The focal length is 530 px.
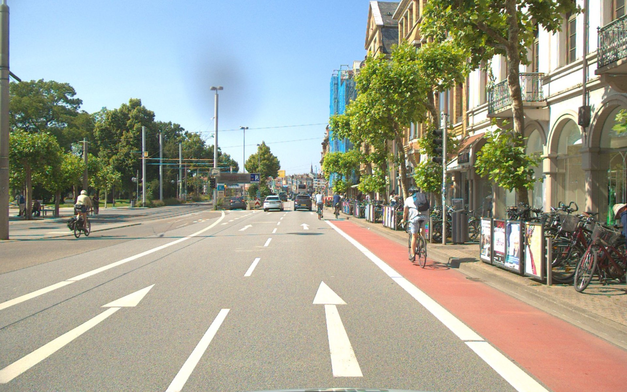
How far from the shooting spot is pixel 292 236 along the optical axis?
1987 cm

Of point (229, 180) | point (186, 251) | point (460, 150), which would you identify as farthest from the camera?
point (229, 180)

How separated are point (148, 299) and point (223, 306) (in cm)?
139

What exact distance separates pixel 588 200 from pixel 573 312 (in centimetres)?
1002

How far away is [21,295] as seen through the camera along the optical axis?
8487mm

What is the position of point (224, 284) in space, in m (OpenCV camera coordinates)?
(-1.62, 1.51, 9.13)

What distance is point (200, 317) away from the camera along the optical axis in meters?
6.69

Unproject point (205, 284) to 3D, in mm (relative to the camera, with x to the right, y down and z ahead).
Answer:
(-1966, 1518, 9171)

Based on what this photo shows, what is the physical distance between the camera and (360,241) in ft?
59.9

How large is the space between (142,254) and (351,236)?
28.5 ft

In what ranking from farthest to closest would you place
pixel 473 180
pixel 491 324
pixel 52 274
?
pixel 473 180 → pixel 52 274 → pixel 491 324

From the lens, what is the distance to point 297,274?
410 inches

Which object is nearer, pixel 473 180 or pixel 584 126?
pixel 584 126

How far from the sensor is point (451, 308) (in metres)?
7.21

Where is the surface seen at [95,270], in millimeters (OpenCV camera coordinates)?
(-4729, 1569, 11172)

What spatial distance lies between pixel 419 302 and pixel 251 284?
302 cm

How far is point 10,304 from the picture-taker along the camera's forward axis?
767cm

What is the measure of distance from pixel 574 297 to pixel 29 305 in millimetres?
7915

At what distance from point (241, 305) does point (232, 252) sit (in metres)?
7.15

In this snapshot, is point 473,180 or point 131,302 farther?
point 473,180

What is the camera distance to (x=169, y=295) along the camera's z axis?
816 cm

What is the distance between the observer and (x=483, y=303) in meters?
7.81
